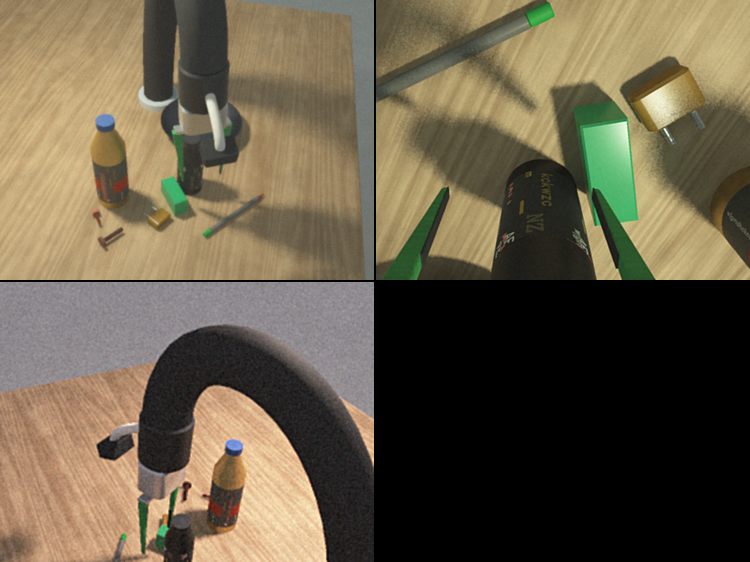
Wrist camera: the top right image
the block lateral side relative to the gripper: Right.
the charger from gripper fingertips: 9.9 centimeters.
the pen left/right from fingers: Left by 4.1 centimeters.
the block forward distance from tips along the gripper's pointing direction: 2.7 centimeters.
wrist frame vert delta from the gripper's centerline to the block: Up by 0.4 centimeters.
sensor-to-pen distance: 19.2 centimeters.
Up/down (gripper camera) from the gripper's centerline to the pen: Up.
